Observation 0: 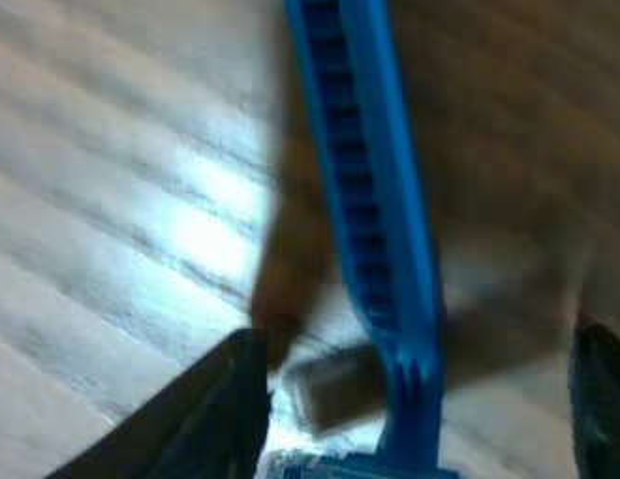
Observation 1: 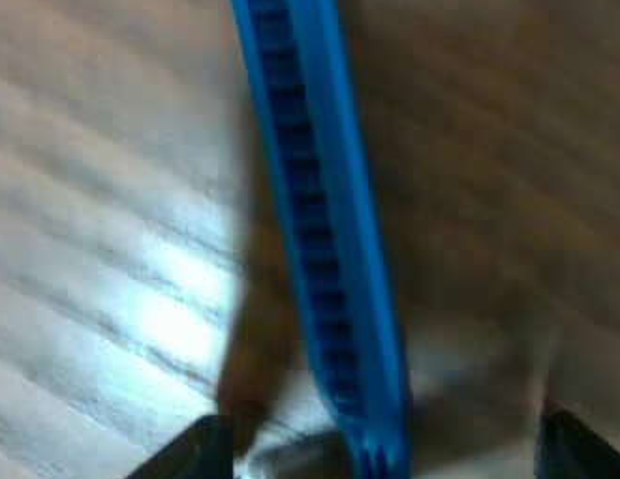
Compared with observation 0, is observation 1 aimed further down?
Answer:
no
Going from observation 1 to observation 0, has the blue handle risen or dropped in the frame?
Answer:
risen
